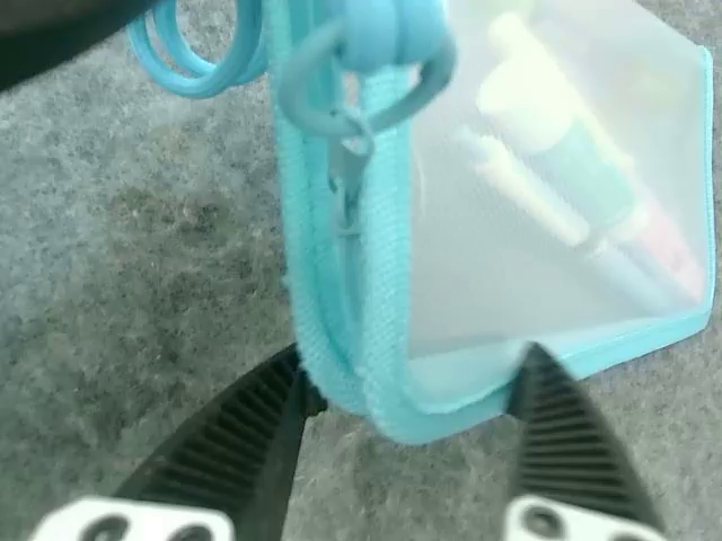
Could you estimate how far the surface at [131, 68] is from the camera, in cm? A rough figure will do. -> 18 cm
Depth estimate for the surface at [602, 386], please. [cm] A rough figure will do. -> 22 cm
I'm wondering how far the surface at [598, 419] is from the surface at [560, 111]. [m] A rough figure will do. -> 0.13 m
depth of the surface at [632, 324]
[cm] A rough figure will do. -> 20 cm
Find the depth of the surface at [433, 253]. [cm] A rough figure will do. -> 17 cm
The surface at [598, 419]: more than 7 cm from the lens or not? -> yes
